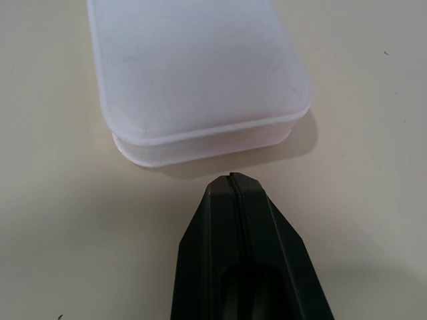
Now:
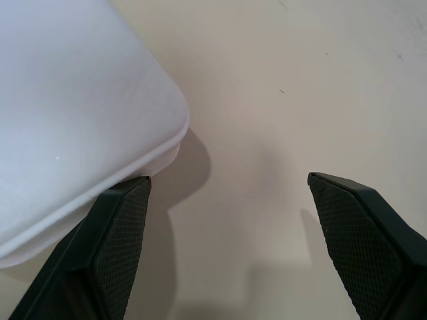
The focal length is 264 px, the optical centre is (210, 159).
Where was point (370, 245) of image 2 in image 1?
on the gripper
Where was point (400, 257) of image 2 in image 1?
on the gripper
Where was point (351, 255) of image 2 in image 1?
on the gripper
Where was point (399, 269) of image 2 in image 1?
on the gripper
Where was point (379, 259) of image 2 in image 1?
on the gripper
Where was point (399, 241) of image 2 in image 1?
on the gripper
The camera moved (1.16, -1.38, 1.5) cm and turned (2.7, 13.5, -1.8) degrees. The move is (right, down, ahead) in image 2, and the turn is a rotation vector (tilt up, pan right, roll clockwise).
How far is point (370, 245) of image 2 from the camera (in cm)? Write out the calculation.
Same point in image 1: it moves with the camera, so can't triangulate
Depth by eye ≈ 6.7 cm
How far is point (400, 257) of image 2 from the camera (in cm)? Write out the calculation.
Same point in image 1: it moves with the camera, so can't triangulate
Depth by eye ≈ 5.8 cm
